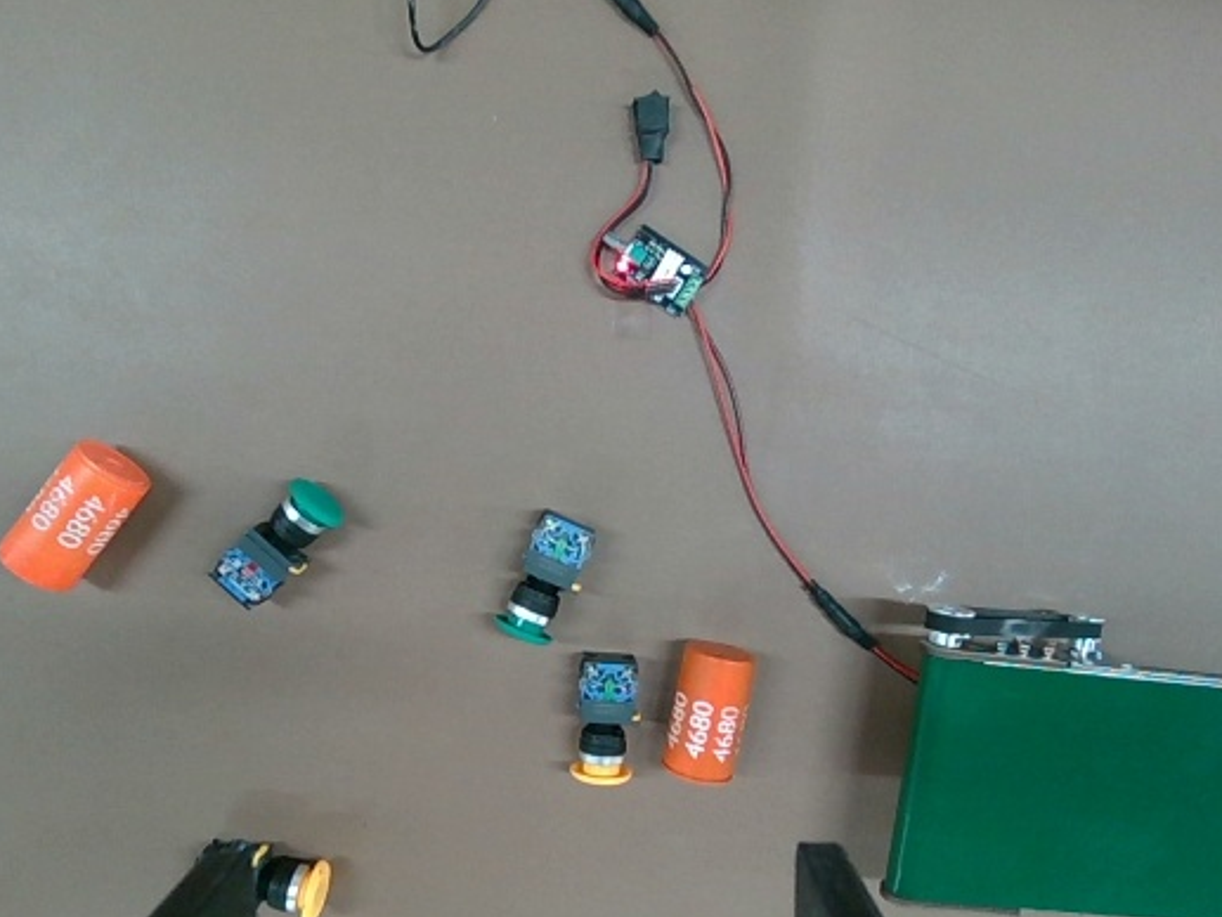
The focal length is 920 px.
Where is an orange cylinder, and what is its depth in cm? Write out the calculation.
Pixel: (95, 485)
Opposite edges: (25, 579), (121, 454)
Apparent size = √((121 − 25)² + (579 − 454)²) = 158 px
True size ≈ 8.9 cm
Depth = focal length × true size / apparent size = 920 × 8.9 / 158 = 51.8 cm
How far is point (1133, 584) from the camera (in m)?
0.595
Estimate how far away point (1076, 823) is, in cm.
53.9
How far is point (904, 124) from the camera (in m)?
0.552
